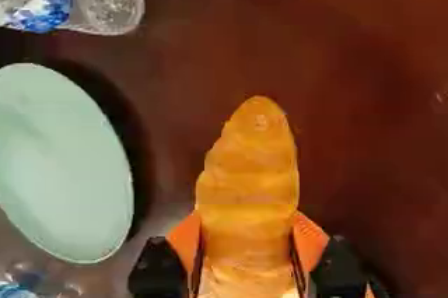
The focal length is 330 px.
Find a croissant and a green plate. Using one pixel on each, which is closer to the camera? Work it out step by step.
Croissant: at (247, 188), depth: about 16.3 cm
Green plate: at (51, 151), depth: about 41.7 cm
Depths: 16.3 < 41.7
Answer: croissant
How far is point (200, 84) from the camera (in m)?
0.318
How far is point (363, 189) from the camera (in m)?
0.294
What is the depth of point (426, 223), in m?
0.283
